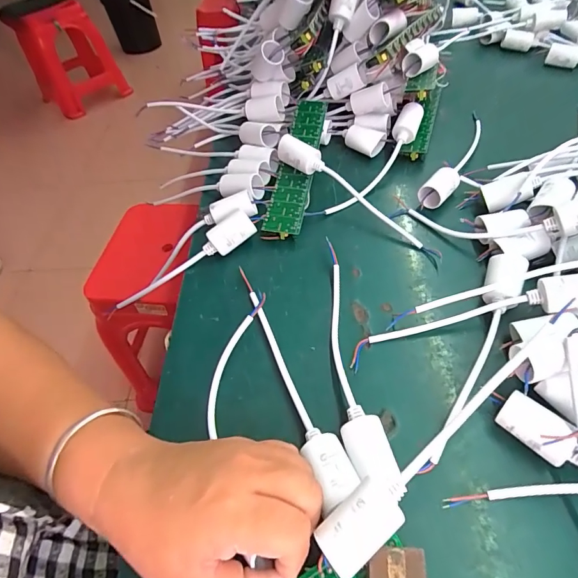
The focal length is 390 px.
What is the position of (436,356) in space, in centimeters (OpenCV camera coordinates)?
(11.8, 5.3, 31.2)

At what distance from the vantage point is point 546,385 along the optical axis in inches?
10.69

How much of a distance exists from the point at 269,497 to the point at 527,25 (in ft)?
2.413

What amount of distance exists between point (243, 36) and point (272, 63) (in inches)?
7.50

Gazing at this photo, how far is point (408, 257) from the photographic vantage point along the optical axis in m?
0.374

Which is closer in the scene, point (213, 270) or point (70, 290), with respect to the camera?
point (213, 270)

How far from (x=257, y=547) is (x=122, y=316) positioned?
2.278 feet

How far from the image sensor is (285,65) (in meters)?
0.485

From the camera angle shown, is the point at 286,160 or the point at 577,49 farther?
the point at 577,49

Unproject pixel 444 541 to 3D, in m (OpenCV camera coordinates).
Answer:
(0.095, 0.153, 0.245)

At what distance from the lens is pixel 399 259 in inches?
14.77

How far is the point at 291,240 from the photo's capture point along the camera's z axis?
404mm

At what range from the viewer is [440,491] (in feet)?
0.847

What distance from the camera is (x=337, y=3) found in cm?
42.7

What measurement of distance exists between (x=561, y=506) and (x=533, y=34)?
65.9 cm

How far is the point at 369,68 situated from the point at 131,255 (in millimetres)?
596

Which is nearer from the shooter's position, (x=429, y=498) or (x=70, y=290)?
(x=429, y=498)

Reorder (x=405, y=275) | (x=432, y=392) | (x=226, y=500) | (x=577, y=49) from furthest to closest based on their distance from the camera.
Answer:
1. (x=577, y=49)
2. (x=405, y=275)
3. (x=432, y=392)
4. (x=226, y=500)

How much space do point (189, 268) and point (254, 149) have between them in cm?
17.2

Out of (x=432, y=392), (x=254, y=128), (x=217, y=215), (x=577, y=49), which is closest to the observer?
(x=432, y=392)

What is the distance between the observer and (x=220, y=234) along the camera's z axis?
382 millimetres

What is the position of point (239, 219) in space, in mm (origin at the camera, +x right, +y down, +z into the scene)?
(-48, -69, 384)

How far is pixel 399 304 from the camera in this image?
1.137 feet
